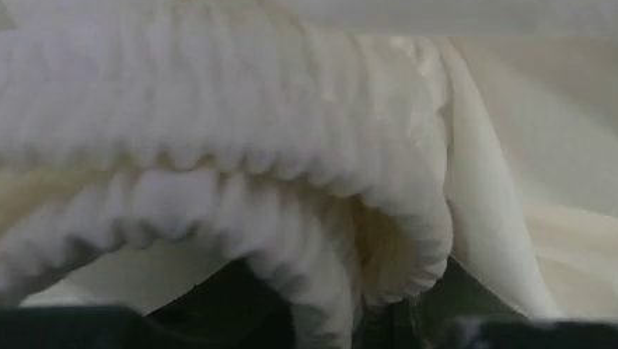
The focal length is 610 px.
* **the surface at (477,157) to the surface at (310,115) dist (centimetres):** 5
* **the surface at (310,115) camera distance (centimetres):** 8
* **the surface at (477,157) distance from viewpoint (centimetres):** 11
